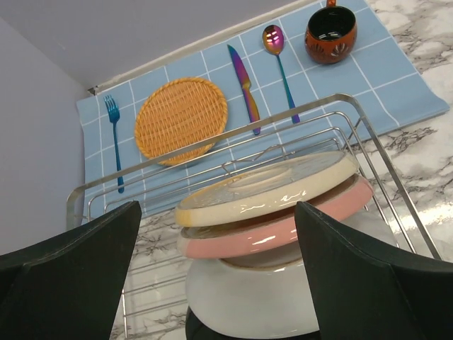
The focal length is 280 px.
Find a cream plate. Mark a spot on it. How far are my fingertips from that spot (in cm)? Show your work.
Where the fingertips would meet: pixel (216, 208), depth: about 14.9 cm
Cream plate: pixel (270, 189), depth: about 22.6 cm
Ahead = object depth - fingertip depth = 22.6 - 14.9 = 7.7 cm
Right of the fingertips: about 4.0 cm
Down from the fingertips: about -0.6 cm
Straight-line distance = sqrt(ahead^2 + right^2 + down^2) = sqrt(7.7^2 + 4.0^2 + (-0.6)^2) = 8.7 cm
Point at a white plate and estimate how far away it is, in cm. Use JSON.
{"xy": [250, 297], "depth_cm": 22.7}
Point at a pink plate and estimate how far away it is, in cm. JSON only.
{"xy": [267, 231], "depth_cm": 20.0}
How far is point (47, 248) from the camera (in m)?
0.085
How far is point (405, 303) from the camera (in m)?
0.058
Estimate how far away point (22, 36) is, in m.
0.504
